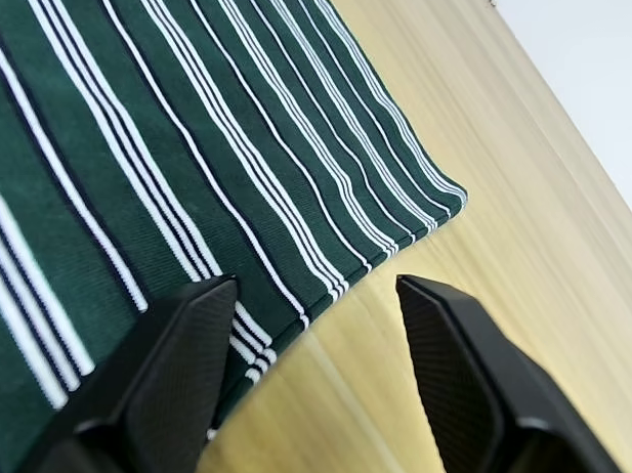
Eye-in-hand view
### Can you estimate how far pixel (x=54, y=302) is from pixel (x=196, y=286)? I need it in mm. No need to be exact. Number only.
33

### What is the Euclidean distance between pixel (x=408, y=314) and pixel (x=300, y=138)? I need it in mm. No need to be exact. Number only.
97

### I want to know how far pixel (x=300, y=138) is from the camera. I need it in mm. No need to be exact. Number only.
151

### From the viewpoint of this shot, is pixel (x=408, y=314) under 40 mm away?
no

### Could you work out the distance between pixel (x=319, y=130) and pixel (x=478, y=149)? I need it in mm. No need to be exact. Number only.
168

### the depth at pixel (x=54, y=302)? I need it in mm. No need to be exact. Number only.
75

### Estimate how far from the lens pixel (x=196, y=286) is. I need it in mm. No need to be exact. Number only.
82

